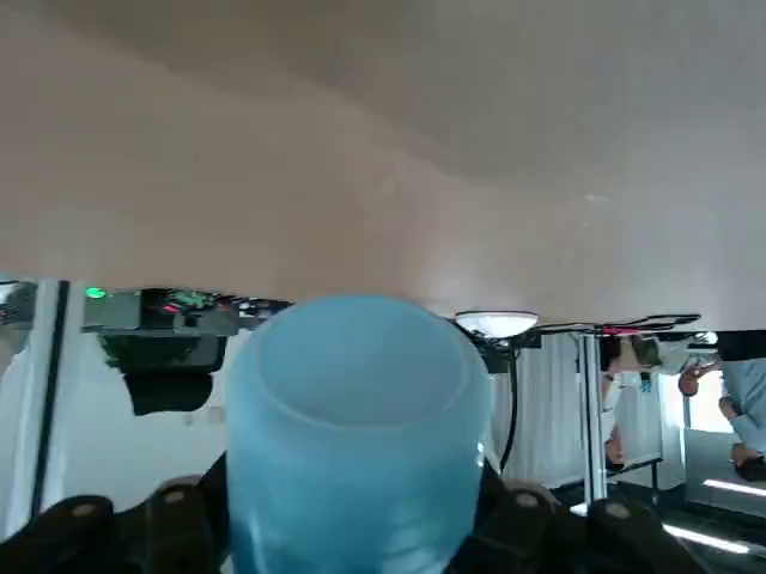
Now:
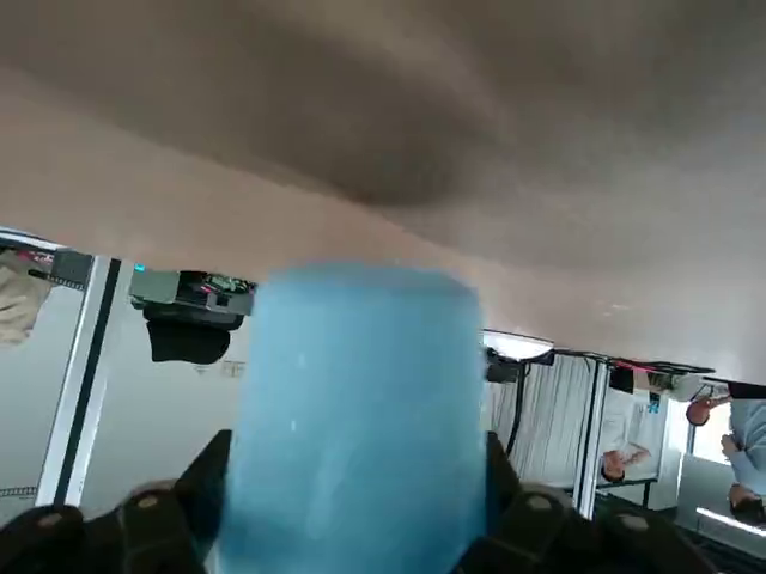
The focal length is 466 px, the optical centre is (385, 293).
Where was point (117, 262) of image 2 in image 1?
[66, 286]
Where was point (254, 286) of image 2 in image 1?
[224, 298]
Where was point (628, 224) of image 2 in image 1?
out of view
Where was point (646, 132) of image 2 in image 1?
out of view
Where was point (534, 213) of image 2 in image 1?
out of view
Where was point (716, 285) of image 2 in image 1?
[702, 112]
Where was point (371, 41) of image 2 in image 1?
out of view
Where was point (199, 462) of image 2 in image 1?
on the gripper
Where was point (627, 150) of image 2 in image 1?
out of view
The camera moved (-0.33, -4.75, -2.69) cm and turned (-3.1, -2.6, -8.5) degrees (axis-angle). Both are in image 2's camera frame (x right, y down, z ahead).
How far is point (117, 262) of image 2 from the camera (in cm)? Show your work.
In image 1: (66, 286)
Lens distortion: small
Without the rotation = (66, 286) rotated by (3.1, 2.6, 8.5) degrees = (101, 217)
Parallax in y = 217 - 262 = -45 px
Pixels from centre = 217 - 293 = -76 px
Depth = (focal length * move down - pixels from centre * move ahead) / parallax = (466 * (-4.75) - (-76) * (-2.69)) / (-45) = (-2213.5 - 204.44) / (-45) = -2417.94 / (-45) = 53.7 cm
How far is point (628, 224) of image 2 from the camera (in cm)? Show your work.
In image 1: out of view, so can't triangulate
Depth by eye: about 12.0 cm
